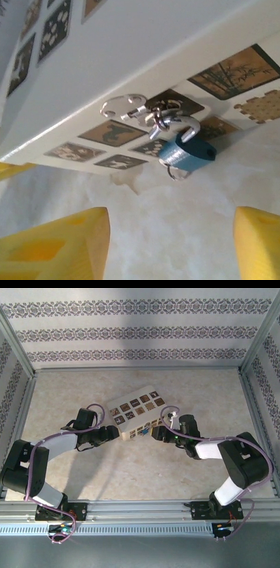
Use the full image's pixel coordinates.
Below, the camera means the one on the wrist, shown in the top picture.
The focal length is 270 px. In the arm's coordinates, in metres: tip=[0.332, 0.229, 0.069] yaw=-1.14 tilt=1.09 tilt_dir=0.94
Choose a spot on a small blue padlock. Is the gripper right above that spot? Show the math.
Small blue padlock: at (186, 152)
Going straight down, the gripper lands at: (251, 226)
Gap right in the image ≈ -0.016 m
Gap up in the image ≈ 0.035 m
Image right, in the arm's axes = (cos(yaw), sin(yaw)) = (cos(-1.14), sin(-1.14)) = (0.418, -0.909)
Image up, in the arm's axes = (-sin(yaw), cos(yaw)) = (0.909, 0.418)
Move = gap right × image right + gap up × image up = -0.016 × (0.418, -0.909) + 0.035 × (0.909, 0.418) = (0.025, 0.029) m
Goal = tip + move = (0.332, 0.229) + (0.025, 0.029) = (0.357, 0.258) m
Distance to move = √(0.025² + 0.029²) = 0.038 m
Lined up (within 0.02 m)? 0.038 ≥ 0.02, so no
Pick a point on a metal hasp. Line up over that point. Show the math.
Metal hasp: at (126, 108)
Going straight down, the gripper lands at: (251, 226)
Gap right in the image ≈ -0.012 m
Gap up in the image ≈ 0.043 m
Image right, in the arm's axes = (cos(yaw), sin(yaw)) = (cos(-1.14), sin(-1.14)) = (0.418, -0.909)
Image up, in the arm's axes = (-sin(yaw), cos(yaw)) = (0.909, 0.418)
Move = gap right × image right + gap up × image up = -0.012 × (0.418, -0.909) + 0.043 × (0.909, 0.418) = (0.034, 0.029) m
Goal = tip + move = (0.332, 0.229) + (0.034, 0.029) = (0.366, 0.258) m
Distance to move = √(0.034² + 0.029²) = 0.045 m
Lined up before moving (within 0.02 m)? 0.045 ≥ 0.02, so no
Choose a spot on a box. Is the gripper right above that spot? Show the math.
Box: at (190, 13)
Going straight down, the gripper lands at: (251, 226)
Gap right in the image ≈ 0.031 m (as if seen from straight overhead; perspective puts the point's pixel left of the landing spot)
Gap up in the image ≈ 0.056 m
Image right, in the arm's axes = (cos(yaw), sin(yaw)) = (cos(-1.14), sin(-1.14)) = (0.418, -0.909)
Image up, in the arm's axes = (-sin(yaw), cos(yaw)) = (0.909, 0.418)
Move = gap right × image right + gap up × image up = 0.031 × (0.418, -0.909) + 0.056 × (0.909, 0.418) = (0.064, -0.005) m
Goal = tip + move = (0.332, 0.229) + (0.064, -0.005) = (0.396, 0.224) m
Distance to move = √(0.064² + (-0.005)²) = 0.064 m
Lined up (within 0.02 m)? 0.064 ≥ 0.02, so no
